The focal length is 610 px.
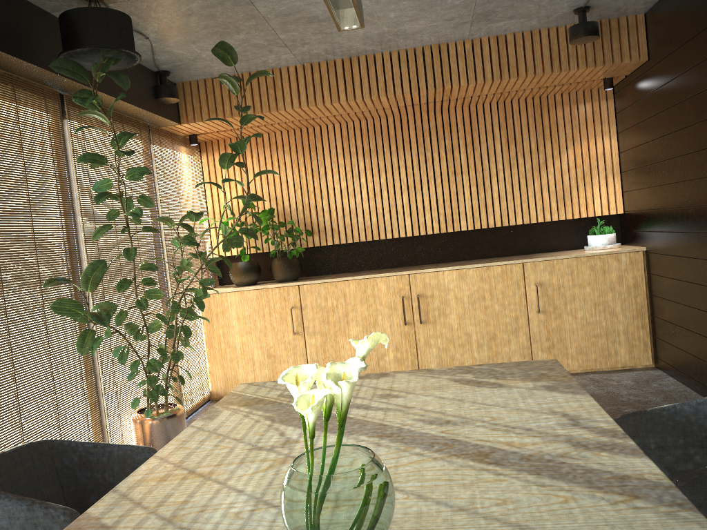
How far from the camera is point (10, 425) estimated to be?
381cm

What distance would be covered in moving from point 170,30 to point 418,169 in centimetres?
332

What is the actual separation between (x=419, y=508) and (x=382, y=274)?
4995 millimetres

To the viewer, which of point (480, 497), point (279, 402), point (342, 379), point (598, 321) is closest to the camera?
point (342, 379)

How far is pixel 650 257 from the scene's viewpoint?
20.6ft

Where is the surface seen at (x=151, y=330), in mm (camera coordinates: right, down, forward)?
(-1879, 614, 5698)

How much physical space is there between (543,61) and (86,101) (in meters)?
4.14

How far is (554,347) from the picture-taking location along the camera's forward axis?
6.55 meters

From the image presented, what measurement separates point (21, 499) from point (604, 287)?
571 cm

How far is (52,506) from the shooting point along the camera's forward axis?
7.53 feet

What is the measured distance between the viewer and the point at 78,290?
4.67 metres

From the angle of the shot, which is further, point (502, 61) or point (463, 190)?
point (463, 190)

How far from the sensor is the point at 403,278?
6.70m

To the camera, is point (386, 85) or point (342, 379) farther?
point (386, 85)

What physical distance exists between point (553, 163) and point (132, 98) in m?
4.68

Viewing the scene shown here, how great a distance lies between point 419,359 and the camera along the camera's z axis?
22.1ft

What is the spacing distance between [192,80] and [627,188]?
4.81 metres

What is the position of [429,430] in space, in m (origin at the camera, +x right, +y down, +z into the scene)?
(0.30, 0.66, 2.43)

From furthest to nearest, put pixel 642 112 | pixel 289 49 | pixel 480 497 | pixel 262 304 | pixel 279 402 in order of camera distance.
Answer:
pixel 262 304 → pixel 642 112 → pixel 289 49 → pixel 279 402 → pixel 480 497

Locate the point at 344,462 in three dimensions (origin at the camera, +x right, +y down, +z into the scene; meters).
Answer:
(-0.02, 0.53, 1.63)

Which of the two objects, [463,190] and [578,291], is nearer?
[578,291]

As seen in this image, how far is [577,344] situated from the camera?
6.51 metres

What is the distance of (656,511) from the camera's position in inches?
62.8
